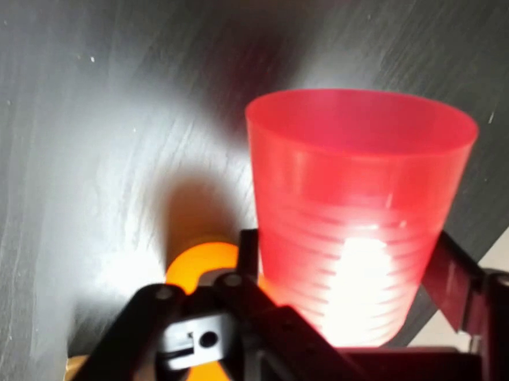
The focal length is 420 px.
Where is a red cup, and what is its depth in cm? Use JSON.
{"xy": [360, 152], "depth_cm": 11.8}
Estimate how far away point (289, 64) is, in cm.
21.4
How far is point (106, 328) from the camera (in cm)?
27.7
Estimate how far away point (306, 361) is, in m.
0.08
